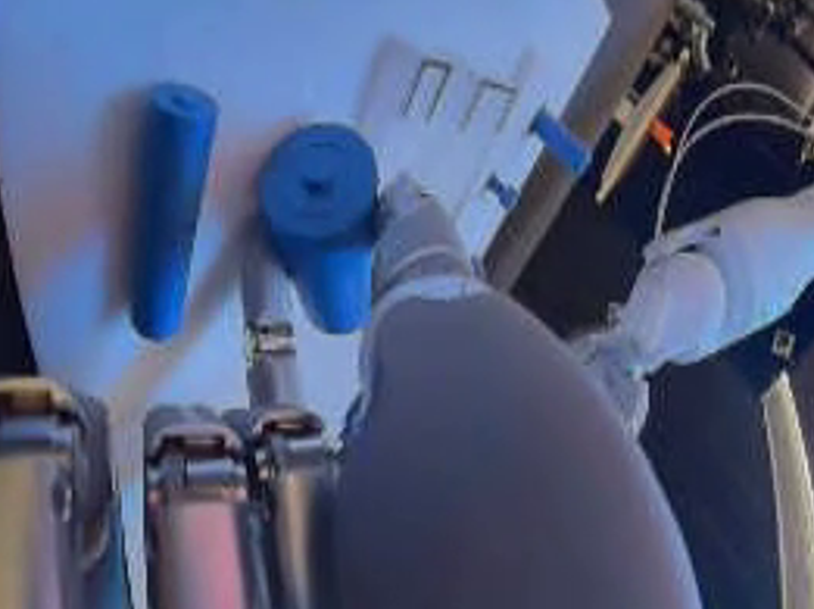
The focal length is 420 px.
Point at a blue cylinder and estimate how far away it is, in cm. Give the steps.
Location: (169, 201)
Edge pixels: (147, 337), (183, 86)
Size in pixels = sqrt((183 - 147)**2 + (337 - 86)**2) = 254 px
Physical size ~ 5.1 cm
Depth = focal length * physical size / size in pixels = 420 * 5.1 / 254 = 8.4 cm
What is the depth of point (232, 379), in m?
0.173
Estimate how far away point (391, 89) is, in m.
0.127
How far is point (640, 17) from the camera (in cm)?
33.9
